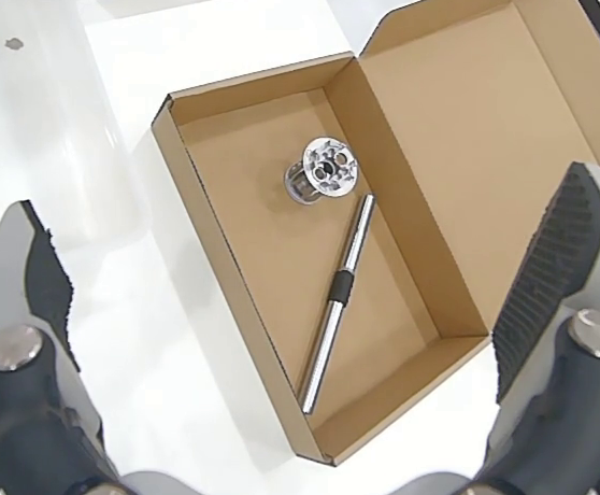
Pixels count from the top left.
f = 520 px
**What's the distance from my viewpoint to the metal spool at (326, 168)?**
About 470 millimetres

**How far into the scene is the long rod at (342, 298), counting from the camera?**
About 491 millimetres

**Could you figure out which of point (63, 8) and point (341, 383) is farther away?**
Point (341, 383)

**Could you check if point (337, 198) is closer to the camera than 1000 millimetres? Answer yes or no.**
Yes

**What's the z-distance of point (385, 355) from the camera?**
About 520 millimetres

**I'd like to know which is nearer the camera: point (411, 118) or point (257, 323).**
Point (257, 323)

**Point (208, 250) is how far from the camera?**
About 453 millimetres

